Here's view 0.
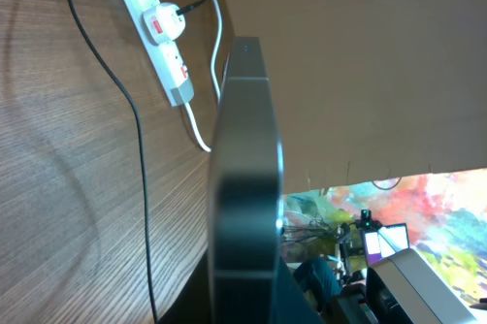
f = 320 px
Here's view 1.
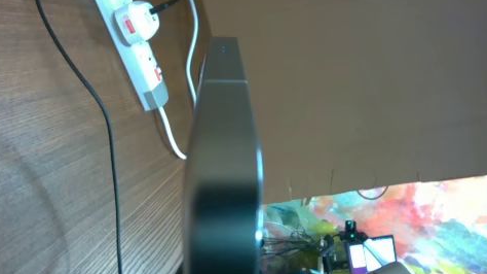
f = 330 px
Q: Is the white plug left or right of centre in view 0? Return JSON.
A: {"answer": "left"}
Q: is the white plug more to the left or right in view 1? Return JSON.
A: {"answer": "left"}
